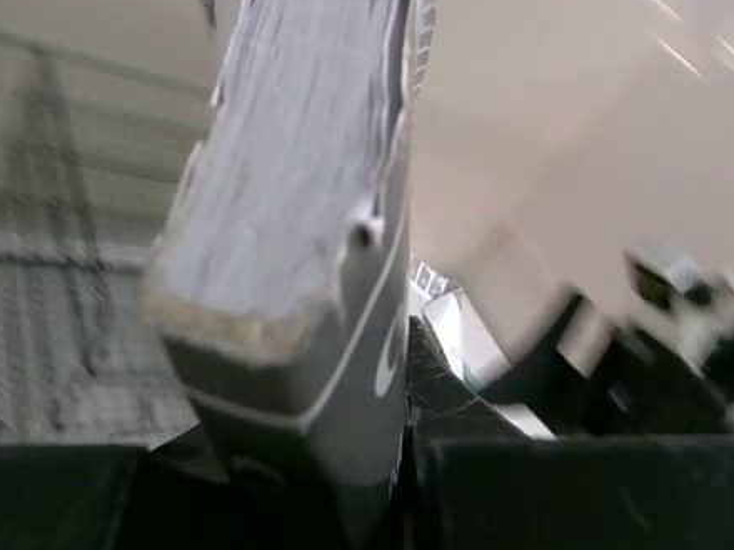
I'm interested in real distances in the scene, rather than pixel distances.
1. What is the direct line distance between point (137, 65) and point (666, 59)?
28.2 in
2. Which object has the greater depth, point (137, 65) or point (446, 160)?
point (446, 160)
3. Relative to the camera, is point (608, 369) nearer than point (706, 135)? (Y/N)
Y
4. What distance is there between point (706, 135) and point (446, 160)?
14.1 in
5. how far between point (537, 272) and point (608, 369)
23.9 in
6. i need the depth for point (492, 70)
33.3 in
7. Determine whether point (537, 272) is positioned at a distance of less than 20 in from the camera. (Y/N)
N
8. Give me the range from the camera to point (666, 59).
35.7 in
